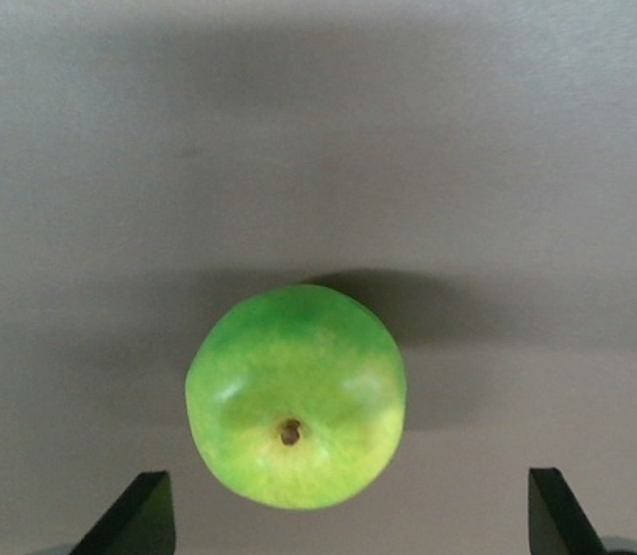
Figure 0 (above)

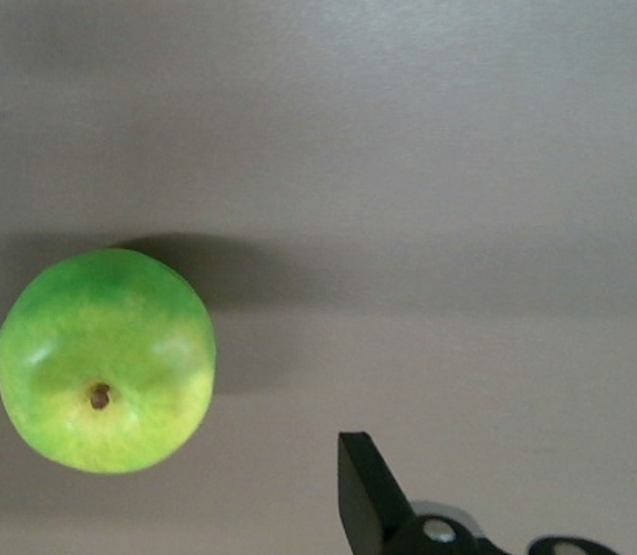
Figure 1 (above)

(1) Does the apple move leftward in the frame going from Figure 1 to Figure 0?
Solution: no
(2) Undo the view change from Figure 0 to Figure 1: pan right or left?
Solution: left
